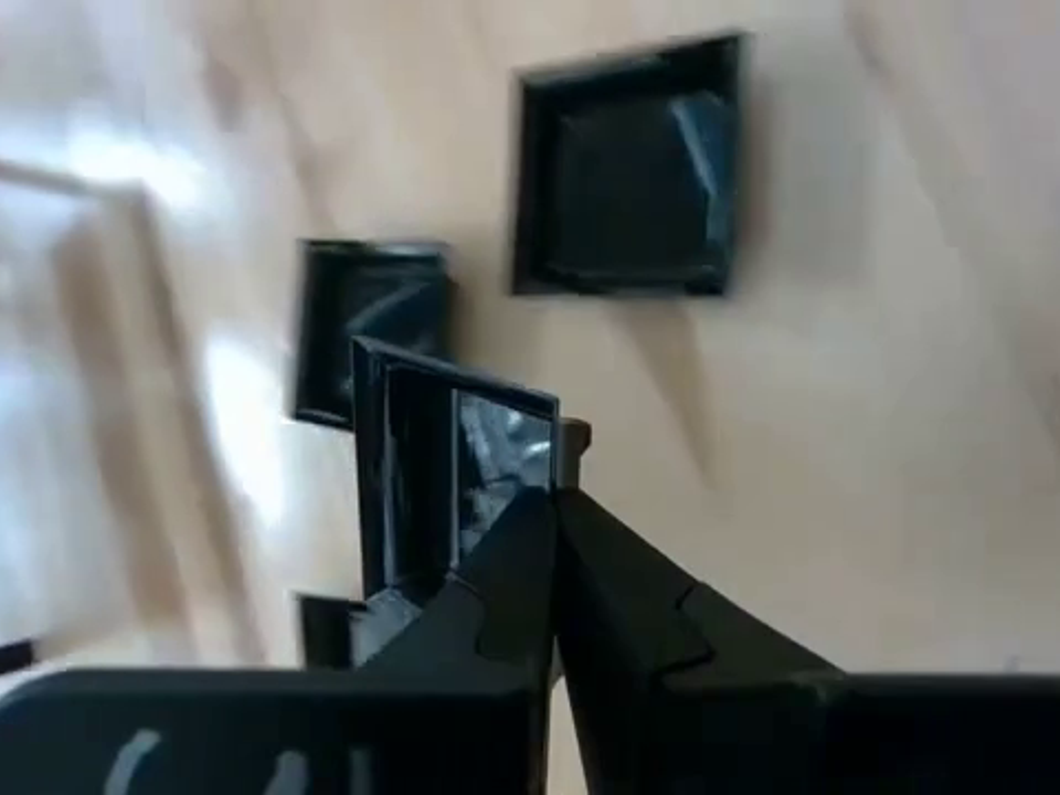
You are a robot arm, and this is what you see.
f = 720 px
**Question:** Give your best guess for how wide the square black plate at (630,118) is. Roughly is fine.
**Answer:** 0.06 meters.

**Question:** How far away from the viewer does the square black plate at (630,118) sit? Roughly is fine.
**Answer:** 0.19 meters.

